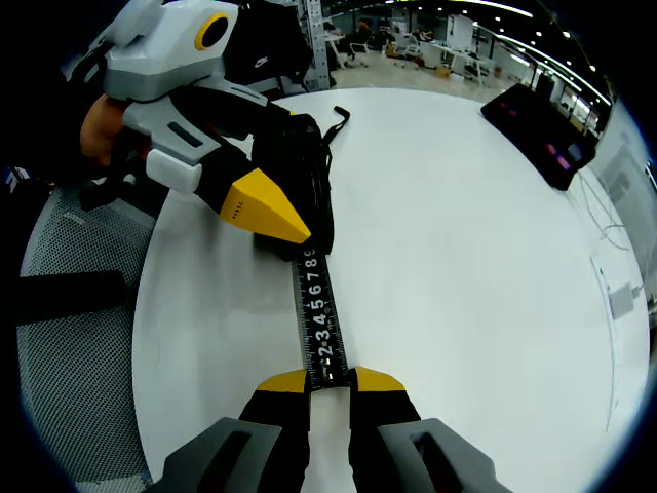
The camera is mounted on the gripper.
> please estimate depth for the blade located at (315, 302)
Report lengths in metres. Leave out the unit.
0.126
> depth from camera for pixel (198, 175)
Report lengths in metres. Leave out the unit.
0.098
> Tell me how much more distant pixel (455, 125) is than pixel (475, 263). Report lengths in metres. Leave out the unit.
0.102
